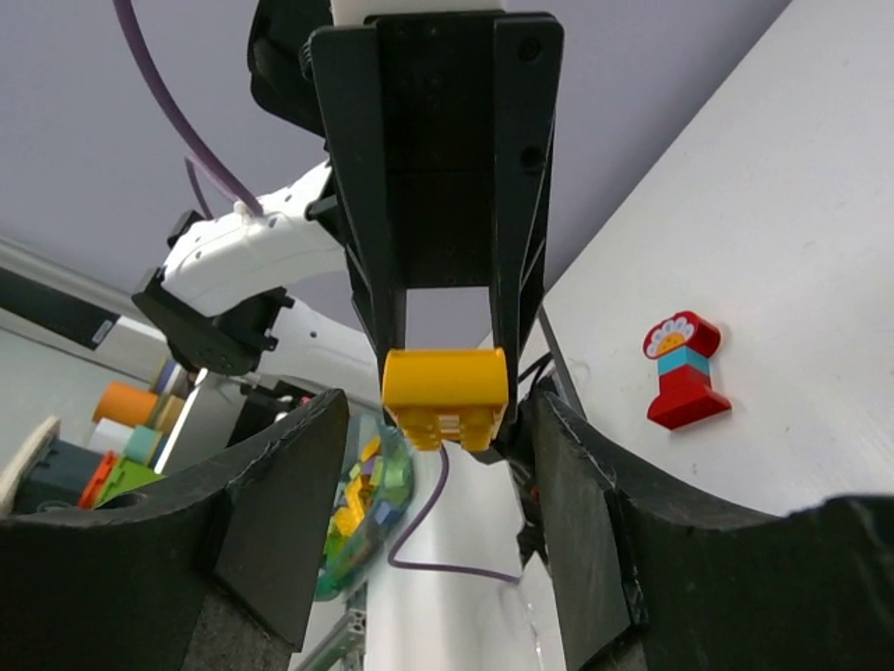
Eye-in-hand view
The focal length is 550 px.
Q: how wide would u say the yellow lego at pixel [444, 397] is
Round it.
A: 3cm
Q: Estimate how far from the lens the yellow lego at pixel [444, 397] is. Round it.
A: 14cm
